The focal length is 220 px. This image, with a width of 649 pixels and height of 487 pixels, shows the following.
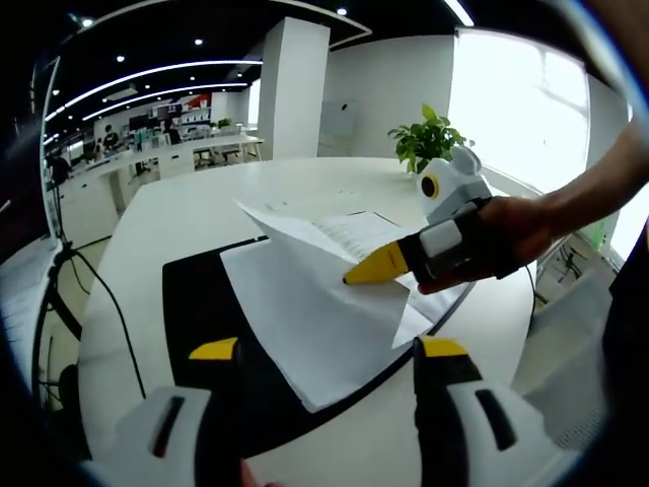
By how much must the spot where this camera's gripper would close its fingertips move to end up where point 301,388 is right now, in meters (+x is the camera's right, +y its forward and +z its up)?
(-0.028, 0.055, -0.080)

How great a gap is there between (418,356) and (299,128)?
307.0cm

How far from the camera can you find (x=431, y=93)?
6.346ft

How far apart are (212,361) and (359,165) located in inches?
43.80

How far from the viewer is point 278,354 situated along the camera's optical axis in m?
0.200

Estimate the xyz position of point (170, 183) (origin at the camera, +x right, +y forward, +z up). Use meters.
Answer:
(-0.644, 0.683, 0.248)

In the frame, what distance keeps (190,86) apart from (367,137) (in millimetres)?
5761

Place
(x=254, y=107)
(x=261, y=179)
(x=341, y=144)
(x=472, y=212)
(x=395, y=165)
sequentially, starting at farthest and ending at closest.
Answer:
(x=254, y=107), (x=341, y=144), (x=395, y=165), (x=261, y=179), (x=472, y=212)

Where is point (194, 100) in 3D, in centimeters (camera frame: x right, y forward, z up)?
(-403.7, 445.6, 432.2)

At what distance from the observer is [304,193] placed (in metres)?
0.620

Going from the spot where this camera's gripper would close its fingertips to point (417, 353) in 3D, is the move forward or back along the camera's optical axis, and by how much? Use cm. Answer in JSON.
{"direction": "back", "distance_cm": 2.6}

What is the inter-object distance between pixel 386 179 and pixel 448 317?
0.749 m

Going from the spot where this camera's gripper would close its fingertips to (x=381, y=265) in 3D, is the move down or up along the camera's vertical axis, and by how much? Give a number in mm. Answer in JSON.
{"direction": "up", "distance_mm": 42}

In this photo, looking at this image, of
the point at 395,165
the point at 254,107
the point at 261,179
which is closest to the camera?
the point at 261,179

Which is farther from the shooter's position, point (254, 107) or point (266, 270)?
point (254, 107)

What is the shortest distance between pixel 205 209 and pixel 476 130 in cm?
261.9

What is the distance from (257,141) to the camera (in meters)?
2.169

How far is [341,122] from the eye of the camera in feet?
10.003

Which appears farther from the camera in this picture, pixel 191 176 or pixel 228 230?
pixel 191 176

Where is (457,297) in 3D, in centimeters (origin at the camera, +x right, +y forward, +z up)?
(20.2, 28.0, -8.4)

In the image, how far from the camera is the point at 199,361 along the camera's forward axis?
70mm

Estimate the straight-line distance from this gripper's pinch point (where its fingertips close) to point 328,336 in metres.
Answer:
0.120

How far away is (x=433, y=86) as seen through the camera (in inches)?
73.77

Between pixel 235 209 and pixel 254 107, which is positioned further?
pixel 254 107

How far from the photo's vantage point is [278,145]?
2.605 meters

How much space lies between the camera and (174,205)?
497 millimetres

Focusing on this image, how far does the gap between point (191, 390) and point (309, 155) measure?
127.67 inches
